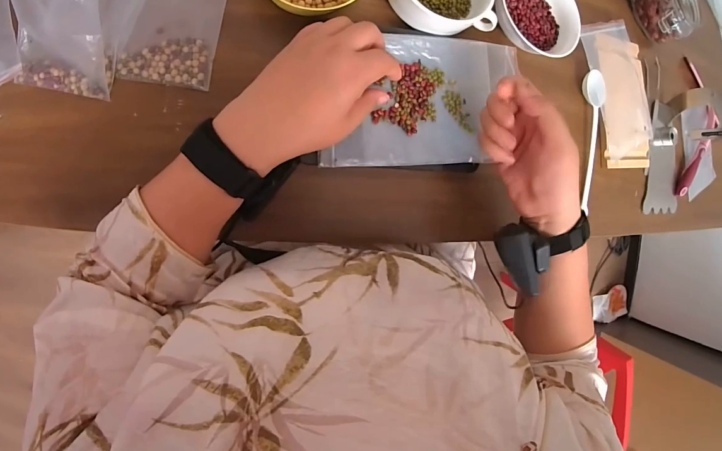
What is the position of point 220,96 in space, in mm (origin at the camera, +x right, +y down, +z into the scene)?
(-136, -123, 343)

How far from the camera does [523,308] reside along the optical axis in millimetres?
370

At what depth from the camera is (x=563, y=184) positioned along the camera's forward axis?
0.31 m

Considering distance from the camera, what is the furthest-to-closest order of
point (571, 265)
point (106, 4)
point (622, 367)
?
1. point (622, 367)
2. point (571, 265)
3. point (106, 4)

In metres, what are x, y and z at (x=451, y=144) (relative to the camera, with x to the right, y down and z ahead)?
(0.094, -0.082, 0.386)

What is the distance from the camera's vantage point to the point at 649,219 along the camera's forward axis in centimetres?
51.6

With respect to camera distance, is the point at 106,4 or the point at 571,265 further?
the point at 571,265

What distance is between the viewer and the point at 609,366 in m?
0.76

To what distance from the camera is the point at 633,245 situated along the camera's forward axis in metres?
1.39

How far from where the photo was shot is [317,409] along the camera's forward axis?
0.743 feet

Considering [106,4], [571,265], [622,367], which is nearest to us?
[106,4]

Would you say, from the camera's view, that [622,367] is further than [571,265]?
Yes

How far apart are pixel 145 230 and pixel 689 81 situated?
929mm

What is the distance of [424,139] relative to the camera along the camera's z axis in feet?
1.24

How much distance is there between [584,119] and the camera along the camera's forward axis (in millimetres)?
450

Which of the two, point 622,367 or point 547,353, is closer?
point 547,353

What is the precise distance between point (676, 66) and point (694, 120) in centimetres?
11.3

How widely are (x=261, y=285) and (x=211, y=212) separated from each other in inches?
2.70

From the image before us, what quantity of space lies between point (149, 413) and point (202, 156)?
0.18 metres

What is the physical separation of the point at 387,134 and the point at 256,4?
0.625ft

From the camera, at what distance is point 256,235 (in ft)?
1.32

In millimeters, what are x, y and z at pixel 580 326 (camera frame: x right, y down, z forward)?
(236, 114, 360)

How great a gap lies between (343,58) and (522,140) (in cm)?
18.7
